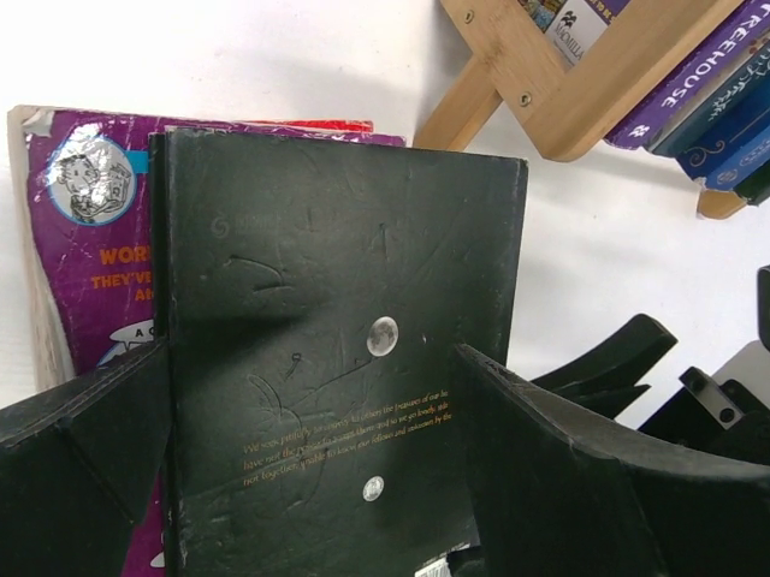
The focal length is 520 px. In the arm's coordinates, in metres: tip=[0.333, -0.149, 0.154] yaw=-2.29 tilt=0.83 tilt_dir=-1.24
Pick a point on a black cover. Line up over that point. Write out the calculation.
Black cover: pixel (332, 235)
Where the gripper would land: (296, 343)
Gap right in the image ≈ 0.012 m
Gap up in the image ≈ 0.032 m
Image right, in the arm's axes = (cos(yaw), sin(yaw)) = (cos(-2.29), sin(-2.29)) = (-0.659, -0.752)
Image up, in the arm's axes = (-sin(yaw), cos(yaw)) = (0.752, -0.659)
Move = gap right · image right + gap up · image up = 0.012 · (-0.659, -0.752) + 0.032 · (0.752, -0.659) = (0.016, -0.030) m
Target = tip + move = (0.333, -0.149) + (0.016, -0.030) = (0.349, -0.179) m
Length of the move = √(0.016² + (-0.030)²) = 0.034 m
Lined up before the move (within 0.02 m)? 0.034 ≥ 0.02, so no
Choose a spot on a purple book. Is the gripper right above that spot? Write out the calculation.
Purple book: pixel (722, 39)
Where the gripper would land: (296, 343)
Gap right in the image ≈ 0.171 m
Gap up in the image ≈ 0.103 m
Image right, in the arm's axes = (cos(yaw), sin(yaw)) = (cos(-2.29), sin(-2.29)) = (-0.659, -0.752)
Image up, in the arm's axes = (-sin(yaw), cos(yaw)) = (0.752, -0.659)
Move = gap right · image right + gap up · image up = 0.171 · (-0.659, -0.752) + 0.103 · (0.752, -0.659) = (-0.035, -0.196) m
Target = tip + move = (0.333, -0.149) + (-0.035, -0.196) = (0.298, -0.345) m
Length of the move = √((-0.035)² + (-0.196)²) = 0.199 m
Lined up (within 0.02 m)? 0.199 ≥ 0.02, so no
